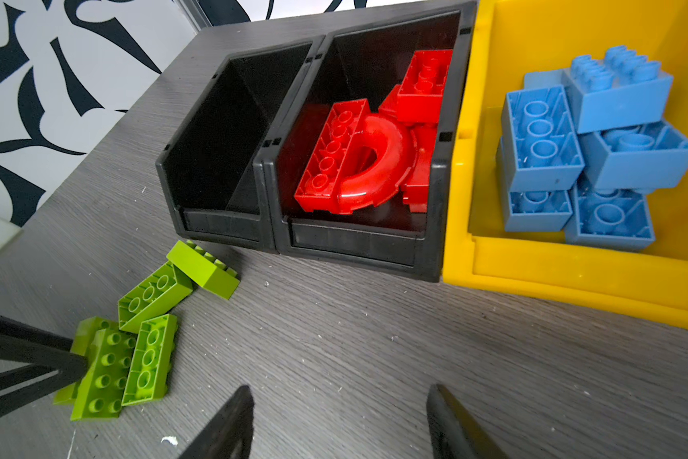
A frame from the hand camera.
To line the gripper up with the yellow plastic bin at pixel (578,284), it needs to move 116 millimeters to the right.
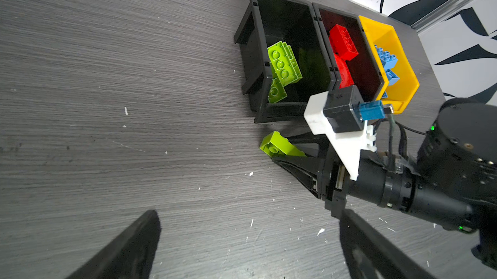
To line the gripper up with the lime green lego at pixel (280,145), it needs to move 48 millimeters to the right.
